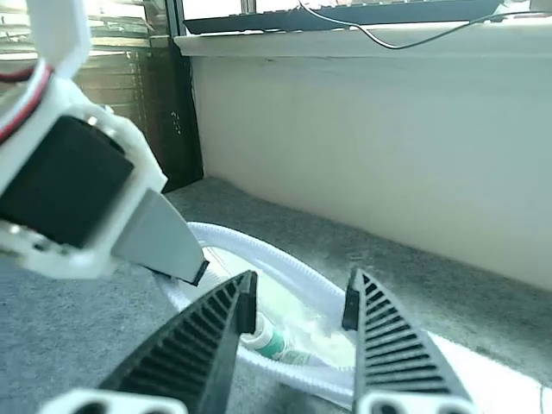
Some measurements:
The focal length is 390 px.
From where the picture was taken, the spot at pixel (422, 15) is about 400 mm away.
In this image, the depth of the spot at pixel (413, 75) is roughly 447 mm.
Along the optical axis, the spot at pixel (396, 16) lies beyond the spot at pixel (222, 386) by 324 mm.
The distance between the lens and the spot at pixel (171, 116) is 742 mm.
